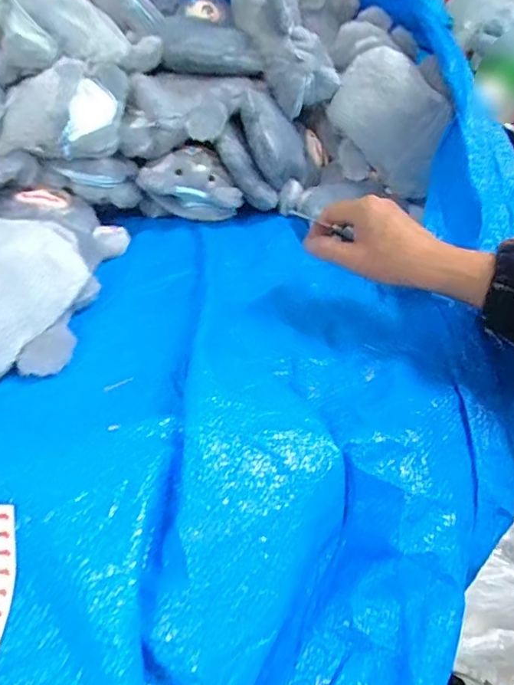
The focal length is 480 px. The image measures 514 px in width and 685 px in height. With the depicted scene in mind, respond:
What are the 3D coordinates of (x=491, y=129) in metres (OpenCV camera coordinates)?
(0.234, -0.213, 0.465)

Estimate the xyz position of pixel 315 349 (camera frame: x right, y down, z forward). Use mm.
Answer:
(50, 5, 411)

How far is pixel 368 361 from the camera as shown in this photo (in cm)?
39.0

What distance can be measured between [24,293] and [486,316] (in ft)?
1.155

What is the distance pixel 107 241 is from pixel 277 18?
304mm

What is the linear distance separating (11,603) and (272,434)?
15.3 cm

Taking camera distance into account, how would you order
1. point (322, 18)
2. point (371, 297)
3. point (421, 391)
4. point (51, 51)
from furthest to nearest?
1. point (322, 18)
2. point (51, 51)
3. point (371, 297)
4. point (421, 391)

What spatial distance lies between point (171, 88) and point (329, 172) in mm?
223

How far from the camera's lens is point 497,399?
34.6cm

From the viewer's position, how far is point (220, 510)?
258 mm

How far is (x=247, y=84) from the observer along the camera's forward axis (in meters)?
0.548

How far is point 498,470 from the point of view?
0.331 meters

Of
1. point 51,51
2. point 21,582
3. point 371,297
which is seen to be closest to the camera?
point 21,582

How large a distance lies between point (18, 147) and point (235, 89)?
0.243 m

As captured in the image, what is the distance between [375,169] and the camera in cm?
57.4

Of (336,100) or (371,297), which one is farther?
(336,100)

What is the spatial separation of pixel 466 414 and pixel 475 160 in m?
0.254

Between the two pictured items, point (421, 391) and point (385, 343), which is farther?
point (385, 343)

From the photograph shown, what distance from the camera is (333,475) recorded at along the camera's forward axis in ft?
0.927

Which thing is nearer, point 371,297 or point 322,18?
point 371,297

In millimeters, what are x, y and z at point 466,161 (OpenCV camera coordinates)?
(198, -171, 443)

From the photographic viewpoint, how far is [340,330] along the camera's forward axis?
0.433m

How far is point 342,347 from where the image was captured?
1.358ft
